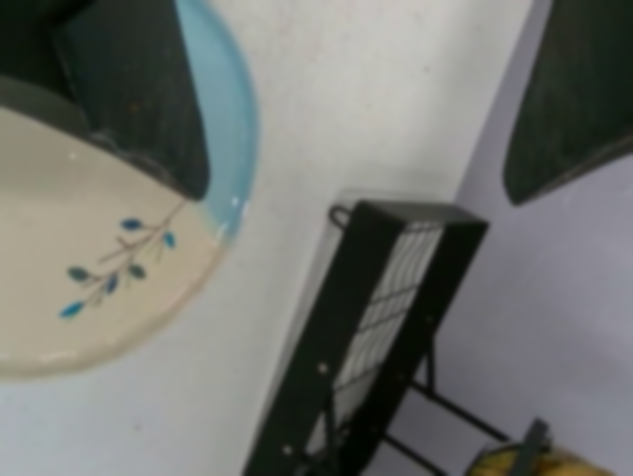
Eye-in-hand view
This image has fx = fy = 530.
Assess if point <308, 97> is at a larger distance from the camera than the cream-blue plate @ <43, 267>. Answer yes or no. Yes
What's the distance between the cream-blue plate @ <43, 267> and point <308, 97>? 8.4 inches
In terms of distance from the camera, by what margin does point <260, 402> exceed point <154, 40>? 15.7 inches
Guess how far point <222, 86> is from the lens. 11.8 inches
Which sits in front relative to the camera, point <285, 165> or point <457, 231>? Point <285, 165>
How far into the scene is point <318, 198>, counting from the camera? 17.7 inches
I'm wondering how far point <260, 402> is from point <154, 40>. 17.6 inches
